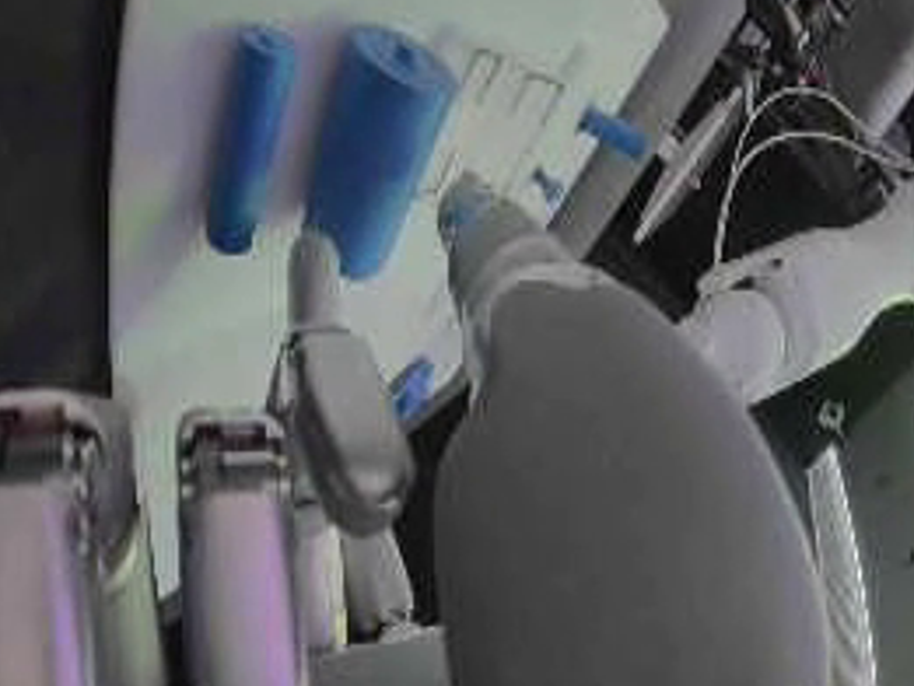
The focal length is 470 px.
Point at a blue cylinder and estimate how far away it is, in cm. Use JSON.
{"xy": [390, 99], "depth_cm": 11.5}
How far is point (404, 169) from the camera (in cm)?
12.9
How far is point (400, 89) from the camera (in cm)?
11.4
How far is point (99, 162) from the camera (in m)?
0.09
